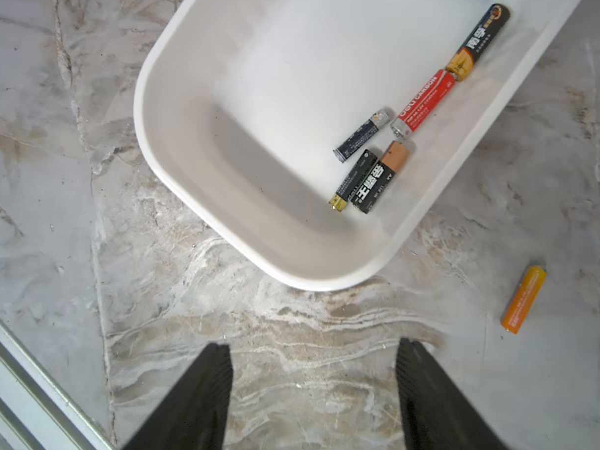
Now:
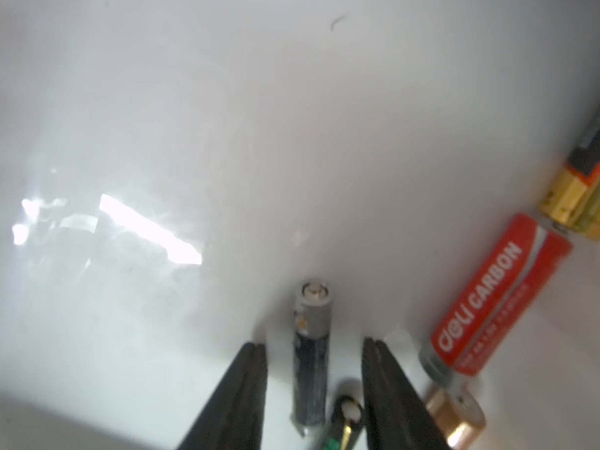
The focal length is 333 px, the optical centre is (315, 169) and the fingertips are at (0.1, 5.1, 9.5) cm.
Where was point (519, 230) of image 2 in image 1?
[438, 73]
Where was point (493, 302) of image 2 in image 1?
[423, 96]
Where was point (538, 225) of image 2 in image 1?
[444, 70]
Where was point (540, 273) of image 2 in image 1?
[442, 86]
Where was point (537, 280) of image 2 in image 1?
[441, 89]
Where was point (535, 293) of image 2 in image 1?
[442, 95]
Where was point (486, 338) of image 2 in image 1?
[420, 111]
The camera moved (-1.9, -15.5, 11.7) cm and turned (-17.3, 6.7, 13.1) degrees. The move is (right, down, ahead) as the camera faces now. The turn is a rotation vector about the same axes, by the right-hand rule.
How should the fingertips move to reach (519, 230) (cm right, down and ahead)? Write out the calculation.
Match in image 1: (438, 73)
Lens distortion: small
Corrected for the turn = (438, 73) rotated by (17.3, -6.7, -13.1) degrees = (371, -70)
Disparity in y = -70 − 230 = -300 px
Pixels from centre = -70 − 169 = -239 px
Depth = (focal length × move down − pixels from centre × move ahead) ÷ disparity = (333 × (-15.5) − (-239) × 11.7) ÷ (-300) = (-5161.5 − (-2796.3)) ÷ (-300) = -2365.2 ÷ (-300) = 7.9 cm
Right of the camera = (x − centre x) × depth ÷ focal length = (519 − 315) × 7.9 ÷ 333 = 4.8 cm
Down from the camera = (y − centre y) × depth ÷ focal length = (230 − 169) × 7.9 ÷ 333 = 1.4 cm
Offset = (right, down, depth) − fingertips = (4.8, 1.4, 7.9) − (0.1, 5.1, 9.5) = (4.7, -3.7, -1.6) cm
Between the fingers? no
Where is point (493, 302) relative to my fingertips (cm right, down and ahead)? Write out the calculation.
Match in image 1: (423, 96)
Lens distortion: small
Corrected for the turn = (423, 96) rotated by (17.3, -6.7, -13.1) degrees = (359, -38)
Disparity in y = -38 − 302 = -340 px
Pixels from centre = -38 − 169 = -207 px
Depth = (focal length × move down − pixels from centre × move ahead) ÷ disparity = (333 × (-15.5) − (-207) × 11.7) ÷ (-340) = (-5161.5 − (-2421.9)) ÷ (-340) = -2739.6 ÷ (-340) = 8.1 cm
Right of the camera ≈ 4.3 cm
Down from the camera ≈ 3.0 cm
Offset = (right, down, depth) − fingertips = (4.3, 3.0, 8.1) − (0.1, 5.1, 9.5) = (4.2, -2.1, -1.4) cm
Between the fingers? no
